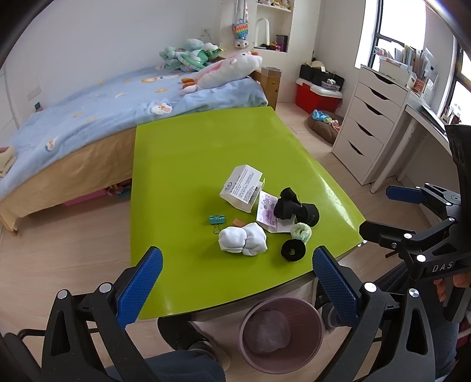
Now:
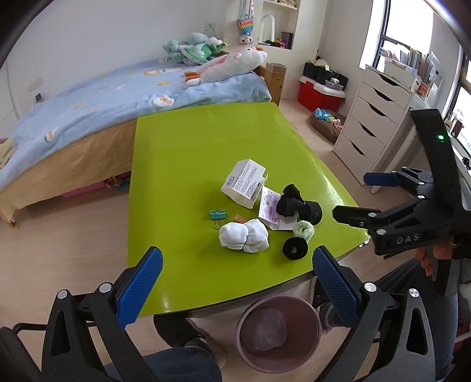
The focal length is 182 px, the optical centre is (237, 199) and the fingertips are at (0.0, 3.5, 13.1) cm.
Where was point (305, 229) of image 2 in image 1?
[302, 231]
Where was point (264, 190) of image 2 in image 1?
[262, 195]
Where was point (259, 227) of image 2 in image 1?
[257, 231]
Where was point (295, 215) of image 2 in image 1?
[292, 218]
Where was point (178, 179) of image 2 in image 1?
[177, 185]
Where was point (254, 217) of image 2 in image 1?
[252, 221]
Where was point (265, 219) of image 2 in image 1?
[263, 222]
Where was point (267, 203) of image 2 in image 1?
[265, 207]
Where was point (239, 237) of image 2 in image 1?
[237, 241]
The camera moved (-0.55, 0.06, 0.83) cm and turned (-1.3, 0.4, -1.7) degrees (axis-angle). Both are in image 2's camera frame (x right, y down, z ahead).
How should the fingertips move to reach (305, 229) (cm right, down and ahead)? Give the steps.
Same point in image 1: (302, 231)
Lens distortion: small
Corrected for the turn = (302, 231) rotated by (1.3, -0.4, 1.7) degrees = (299, 229)
Shift in x = 299 - 305 = -6 px, too small to triangulate
Depth by eye: about 26.4 cm
Right of the camera: about 10.4 cm
Down from the camera: about 4.7 cm
Offset = (right, down, depth) - fingertips = (10.4, 4.7, 26.4) - (0.0, 3.5, 13.1) = (10.4, 1.2, 13.3) cm
Would closing now pinch that exact spot? no
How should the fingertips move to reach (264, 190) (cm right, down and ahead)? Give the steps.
Same point in image 1: (262, 195)
Lens distortion: small
Corrected for the turn = (262, 195) rotated by (1.3, -0.4, 1.7) degrees = (261, 192)
Shift in x = 261 - 264 = -3 px, too small to triangulate
Depth by eye: about 30.6 cm
Right of the camera = (x - centre x) * depth / focal length = (264 - 237) * 30.6 / 182 = 4.5 cm
Down from the camera = (y - centre y) * depth / focal length = (190 - 199) * 30.6 / 182 = -1.5 cm
Offset = (right, down, depth) - fingertips = (4.5, -1.5, 30.6) - (0.0, 3.5, 13.1) = (4.5, -5.0, 17.5) cm
Would closing now pinch that exact spot? no
